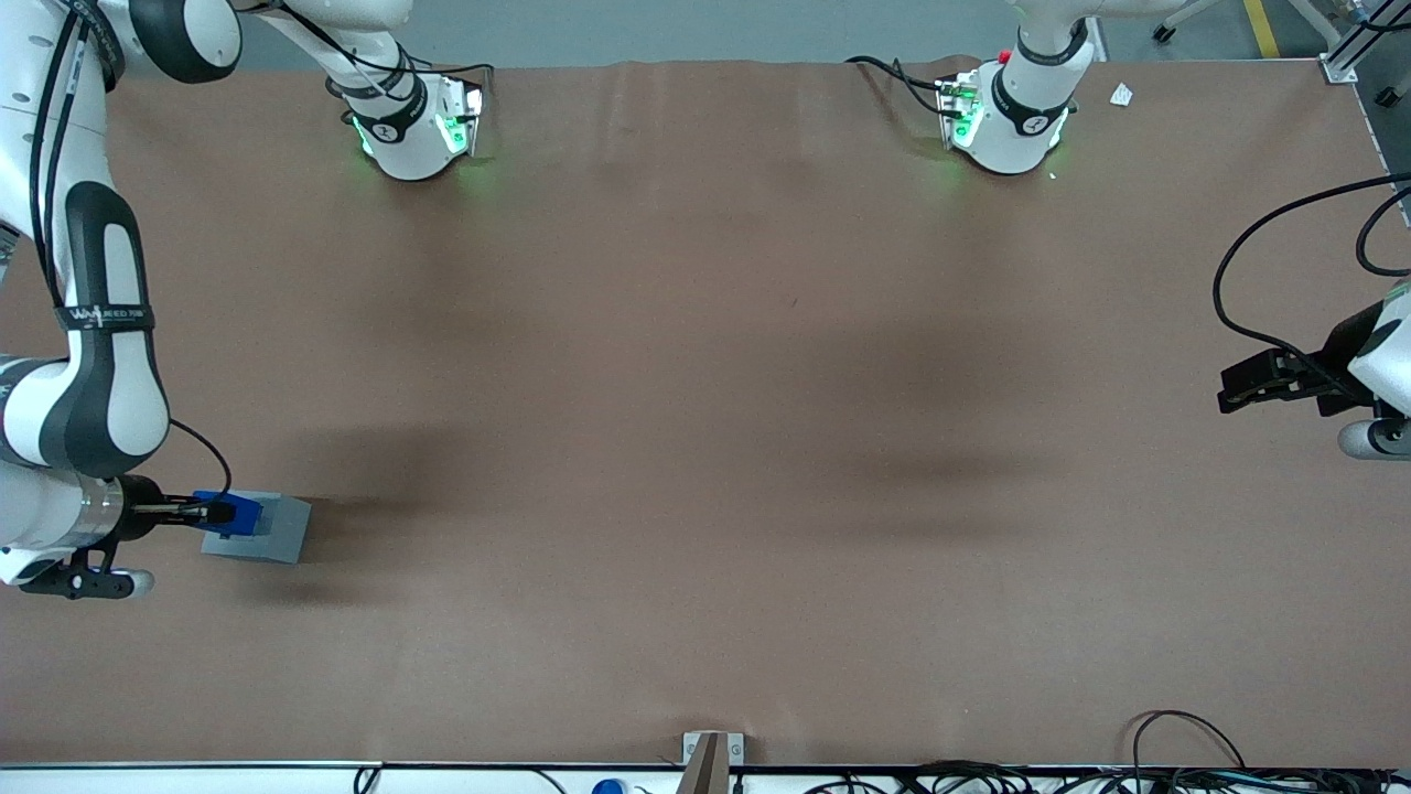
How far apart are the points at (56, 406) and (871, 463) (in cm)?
93.7
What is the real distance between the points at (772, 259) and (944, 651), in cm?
65.8
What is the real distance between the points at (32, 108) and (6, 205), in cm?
8.3
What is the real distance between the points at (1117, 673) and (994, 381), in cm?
44.0
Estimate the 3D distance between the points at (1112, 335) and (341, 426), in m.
1.230
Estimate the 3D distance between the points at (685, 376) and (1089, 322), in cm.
66.1
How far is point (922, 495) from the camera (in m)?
1.076
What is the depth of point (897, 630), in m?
1.010
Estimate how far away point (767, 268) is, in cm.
121.8
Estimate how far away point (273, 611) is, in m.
1.038
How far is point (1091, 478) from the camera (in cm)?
107.7
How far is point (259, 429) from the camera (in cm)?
113.8
